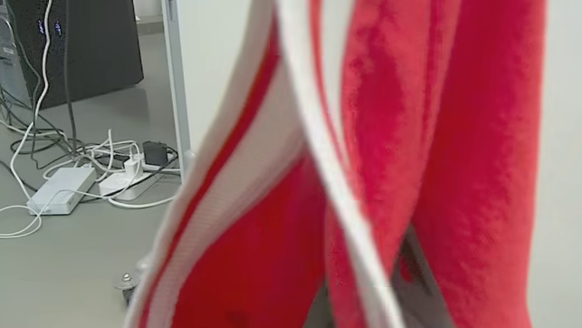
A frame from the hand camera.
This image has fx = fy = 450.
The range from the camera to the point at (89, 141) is 1.65 m.
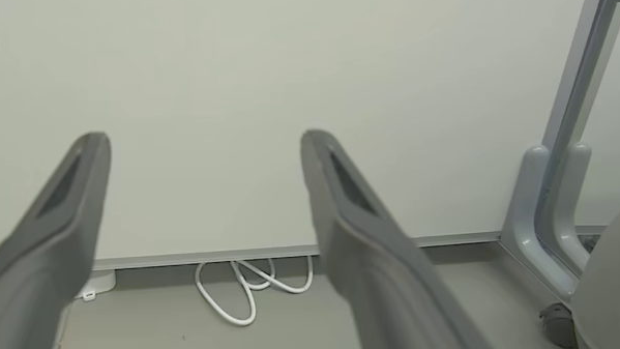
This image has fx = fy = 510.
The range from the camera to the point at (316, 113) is 0.73 m.
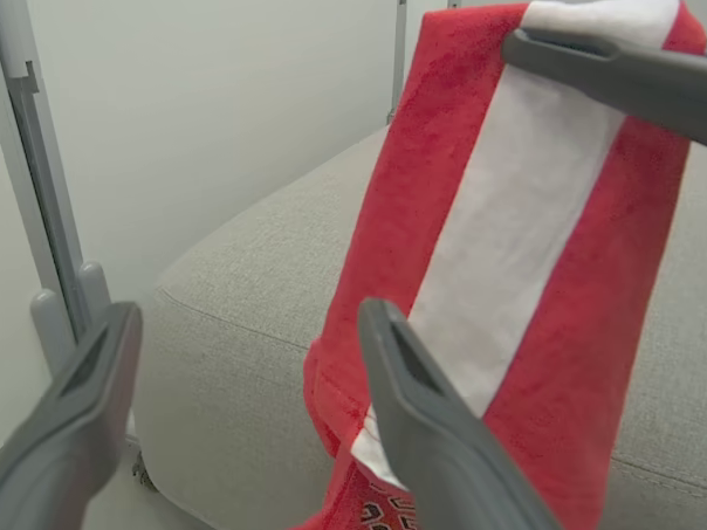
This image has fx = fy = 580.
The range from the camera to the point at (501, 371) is 0.19 m.
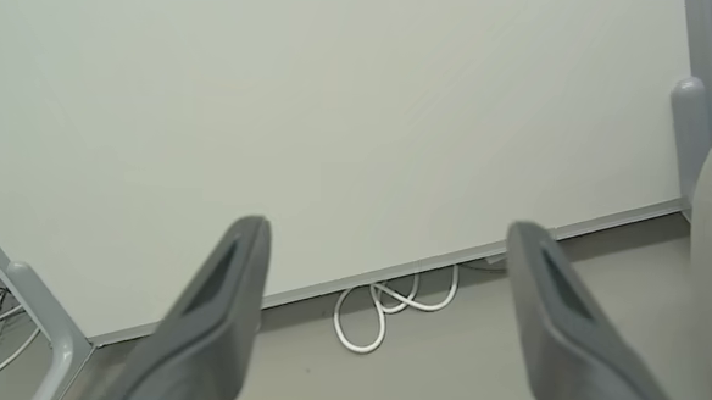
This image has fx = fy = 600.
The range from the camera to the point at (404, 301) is 0.89 m.
